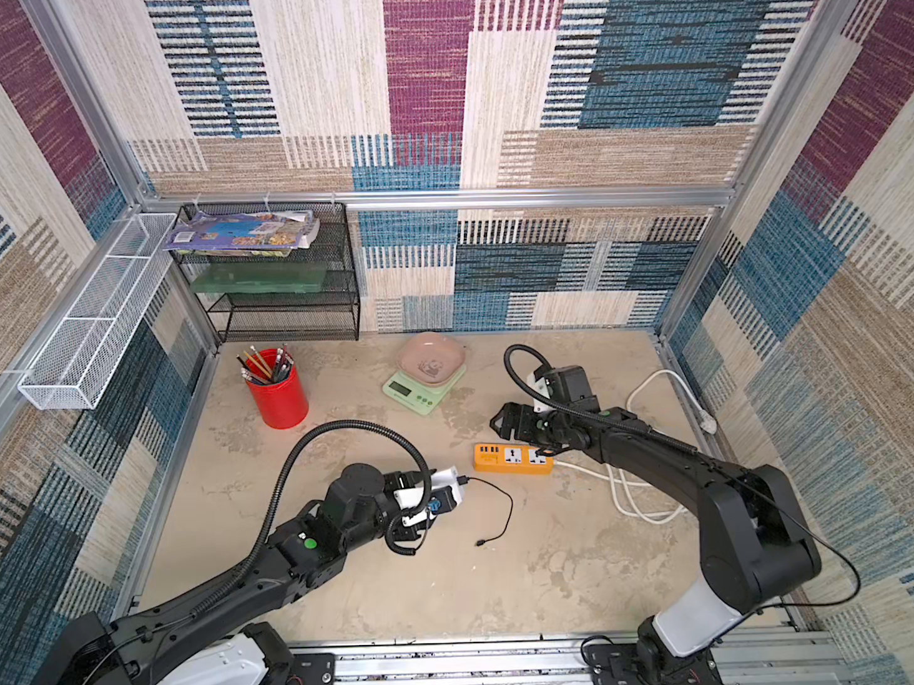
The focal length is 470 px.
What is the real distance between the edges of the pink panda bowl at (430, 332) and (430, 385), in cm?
13.5
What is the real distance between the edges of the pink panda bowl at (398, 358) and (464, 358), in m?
0.157
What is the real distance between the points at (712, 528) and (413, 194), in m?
0.792
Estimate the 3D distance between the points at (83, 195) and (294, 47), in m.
0.438
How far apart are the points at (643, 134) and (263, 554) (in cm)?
95.2
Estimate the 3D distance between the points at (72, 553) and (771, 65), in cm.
141.6
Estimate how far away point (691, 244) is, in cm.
107.9
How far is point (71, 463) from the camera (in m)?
0.768
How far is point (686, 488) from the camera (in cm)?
52.9
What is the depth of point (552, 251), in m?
1.097
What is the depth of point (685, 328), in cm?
118.7
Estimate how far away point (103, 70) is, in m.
0.781
